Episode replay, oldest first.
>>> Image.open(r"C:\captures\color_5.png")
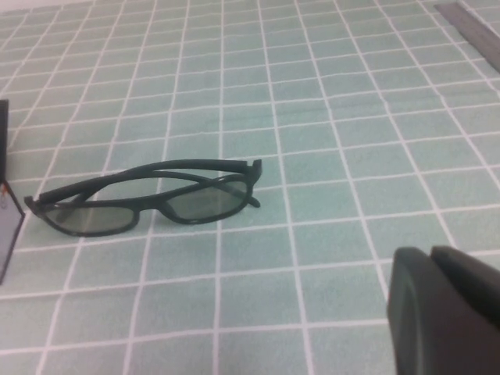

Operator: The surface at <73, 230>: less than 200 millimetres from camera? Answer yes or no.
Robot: no
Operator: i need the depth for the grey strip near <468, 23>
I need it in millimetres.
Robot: 530 millimetres
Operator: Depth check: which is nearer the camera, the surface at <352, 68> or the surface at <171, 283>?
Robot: the surface at <171, 283>
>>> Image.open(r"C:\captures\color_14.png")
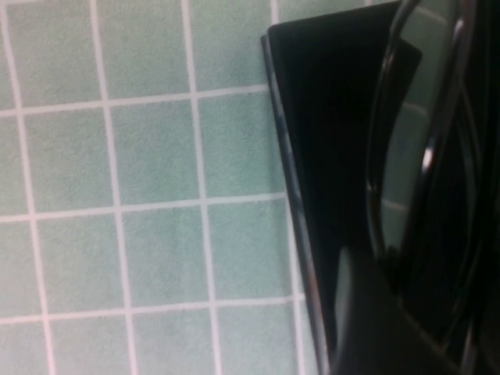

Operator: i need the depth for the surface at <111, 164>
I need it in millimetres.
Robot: 219 millimetres
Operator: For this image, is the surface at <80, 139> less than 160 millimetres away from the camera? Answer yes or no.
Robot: no
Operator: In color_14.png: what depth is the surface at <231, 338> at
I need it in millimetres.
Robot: 226 millimetres
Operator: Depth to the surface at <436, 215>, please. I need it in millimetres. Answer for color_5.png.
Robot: 314 millimetres
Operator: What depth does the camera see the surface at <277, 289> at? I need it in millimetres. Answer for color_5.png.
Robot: 282 millimetres
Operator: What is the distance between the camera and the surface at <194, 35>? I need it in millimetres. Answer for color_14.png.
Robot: 211 millimetres
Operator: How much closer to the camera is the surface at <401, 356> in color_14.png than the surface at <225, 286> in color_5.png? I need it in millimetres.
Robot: 218 millimetres
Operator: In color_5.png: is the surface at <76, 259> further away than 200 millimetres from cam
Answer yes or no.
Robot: yes
